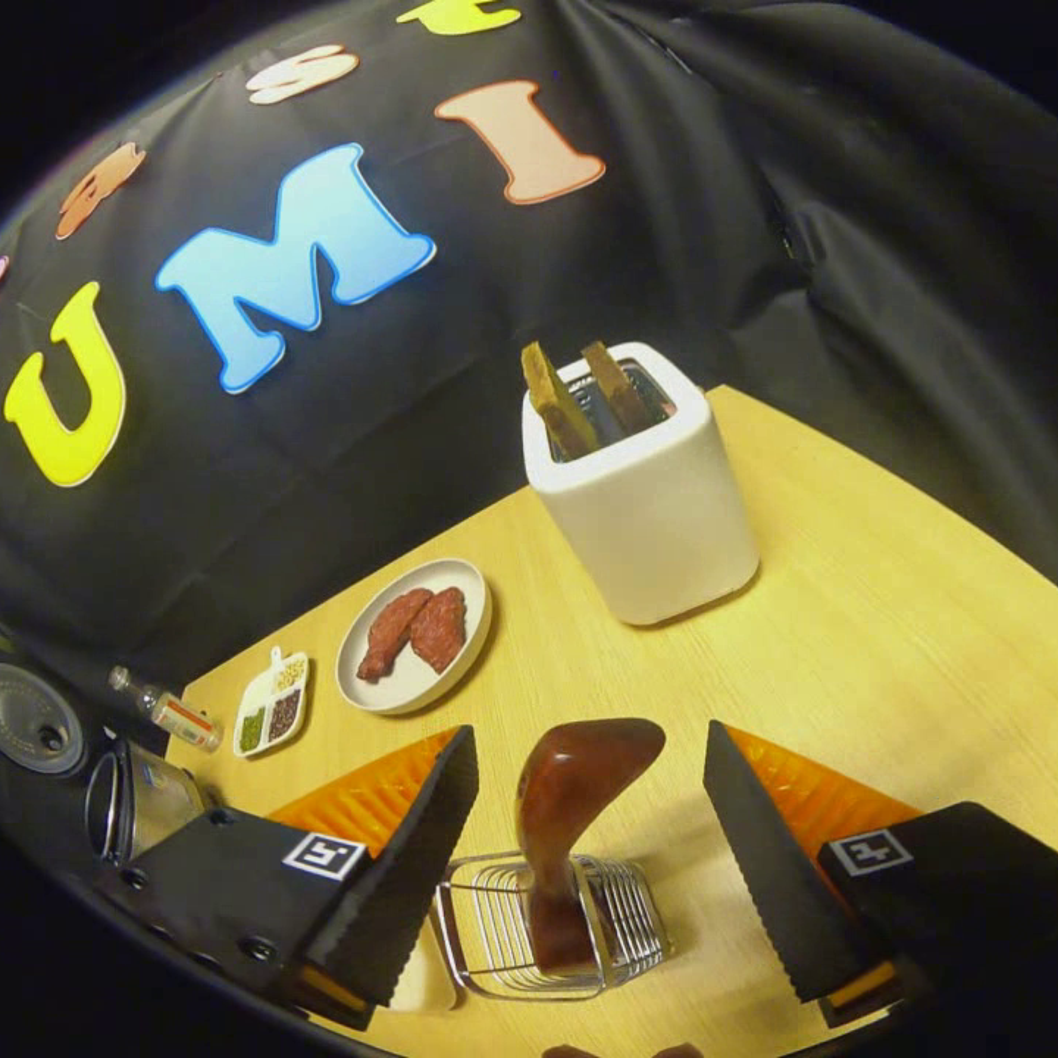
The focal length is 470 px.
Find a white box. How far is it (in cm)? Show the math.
Position in the image: (645, 500)
Endpoints: (550, 514), (725, 446)
Apparent size = √((725 − 550)² + (514 − 446)²) = 188 px
True size ≈ 10.4 cm
Depth = focal length × true size / apparent size = 470 × 10.4 / 188 = 26.0 cm
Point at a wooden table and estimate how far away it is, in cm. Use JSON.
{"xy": [939, 661], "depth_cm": 21.0}
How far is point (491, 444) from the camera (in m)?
0.618
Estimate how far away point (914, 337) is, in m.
0.468
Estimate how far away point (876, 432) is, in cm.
60.8
